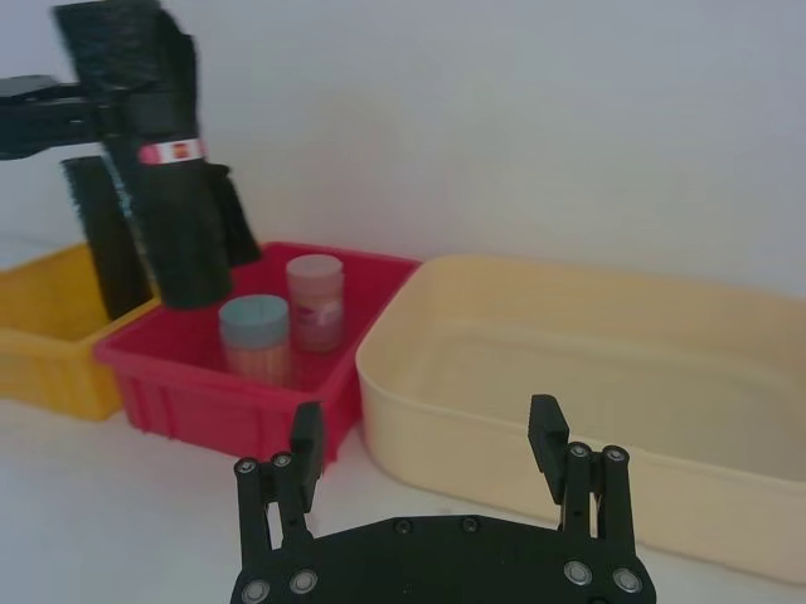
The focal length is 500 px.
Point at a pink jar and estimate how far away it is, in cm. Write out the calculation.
Location: (316, 301)
Edge pixels: (313, 255), (322, 351)
Size in the image = sqrt((322 - 313)**2 + (351 - 255)**2) = 96 px
True size ~ 8.9 cm
Distance = focal length * true size / size in the image = 500 * 8.9 / 96 = 46.4 cm
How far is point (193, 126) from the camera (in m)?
0.253
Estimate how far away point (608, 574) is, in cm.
9.8
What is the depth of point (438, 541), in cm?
10.6
